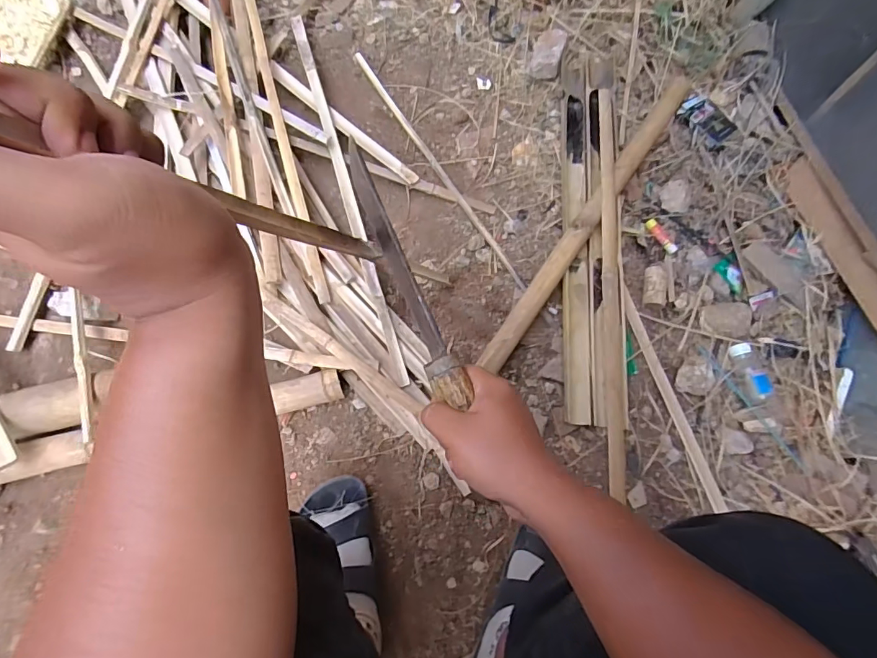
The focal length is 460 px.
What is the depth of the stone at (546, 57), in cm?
95.5
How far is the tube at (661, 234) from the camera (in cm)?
84.9
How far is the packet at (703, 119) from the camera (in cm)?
89.7
